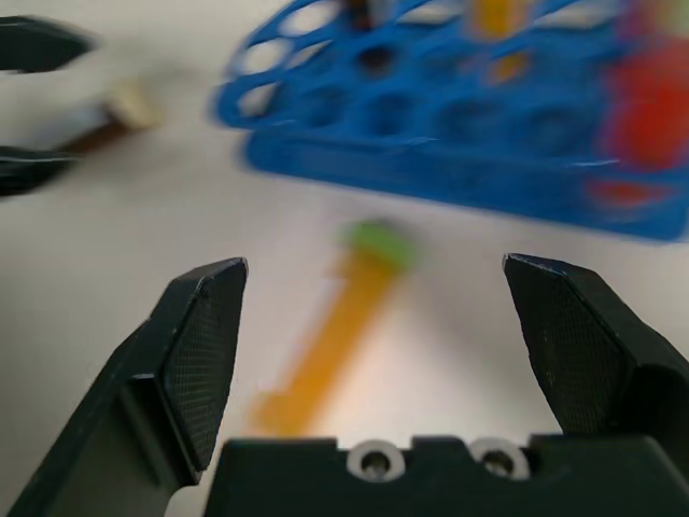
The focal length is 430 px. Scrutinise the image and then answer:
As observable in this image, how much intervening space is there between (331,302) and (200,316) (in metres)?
0.14

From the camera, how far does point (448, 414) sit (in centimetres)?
18.0

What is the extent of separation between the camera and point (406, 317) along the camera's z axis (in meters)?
0.20

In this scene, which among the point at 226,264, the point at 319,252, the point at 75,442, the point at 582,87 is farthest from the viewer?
the point at 319,252

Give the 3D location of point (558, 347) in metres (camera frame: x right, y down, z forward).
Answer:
(0.041, 0.017, 0.081)

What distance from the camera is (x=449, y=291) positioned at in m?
0.20

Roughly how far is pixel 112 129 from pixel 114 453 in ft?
0.93

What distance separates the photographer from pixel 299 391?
0.20 metres

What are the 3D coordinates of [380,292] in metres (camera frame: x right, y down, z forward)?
(0.019, 0.017, 0.209)

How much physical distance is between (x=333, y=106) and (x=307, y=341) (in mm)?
119

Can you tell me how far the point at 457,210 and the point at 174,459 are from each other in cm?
18.2

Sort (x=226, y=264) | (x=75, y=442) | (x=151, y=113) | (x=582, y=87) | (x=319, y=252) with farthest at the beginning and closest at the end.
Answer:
1. (x=151, y=113)
2. (x=319, y=252)
3. (x=582, y=87)
4. (x=226, y=264)
5. (x=75, y=442)

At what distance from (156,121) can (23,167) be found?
0.375 ft

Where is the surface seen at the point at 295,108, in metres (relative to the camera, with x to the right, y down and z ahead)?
(-0.023, -0.076, 0.216)

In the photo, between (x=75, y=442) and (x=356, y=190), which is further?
(x=356, y=190)

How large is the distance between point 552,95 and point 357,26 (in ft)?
0.35

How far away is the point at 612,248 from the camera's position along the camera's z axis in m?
0.19

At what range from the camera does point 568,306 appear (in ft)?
0.25

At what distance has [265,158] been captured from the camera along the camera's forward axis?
26.0 cm

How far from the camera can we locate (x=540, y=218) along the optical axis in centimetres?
20.5

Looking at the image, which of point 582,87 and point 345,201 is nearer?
point 582,87

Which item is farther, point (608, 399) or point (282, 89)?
point (282, 89)

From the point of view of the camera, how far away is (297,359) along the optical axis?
0.673ft
